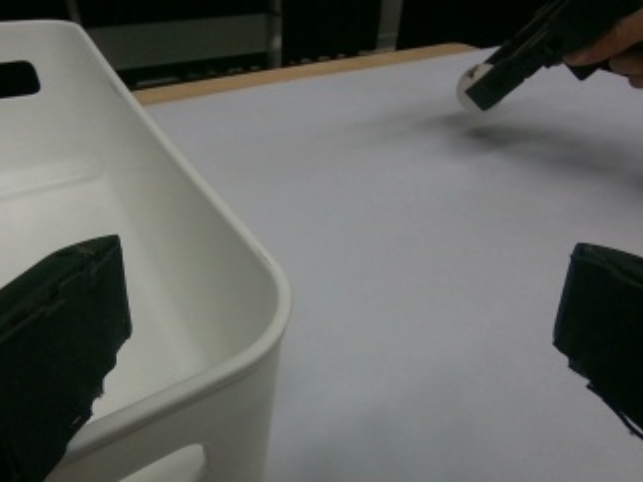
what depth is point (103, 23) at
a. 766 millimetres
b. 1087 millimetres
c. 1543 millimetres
c.
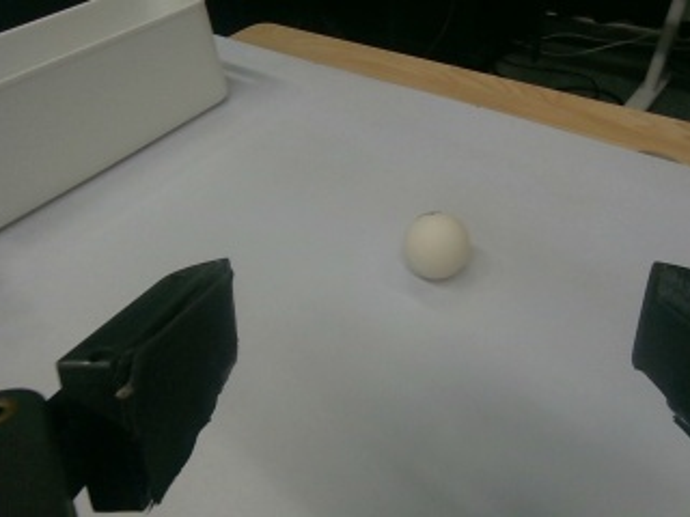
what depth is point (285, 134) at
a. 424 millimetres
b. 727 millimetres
a.
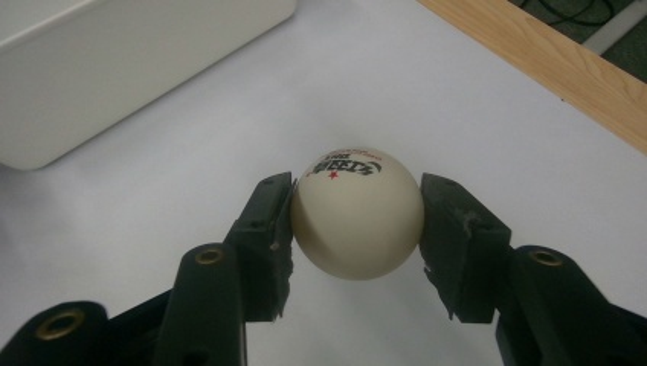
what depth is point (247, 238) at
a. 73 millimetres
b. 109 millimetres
a.
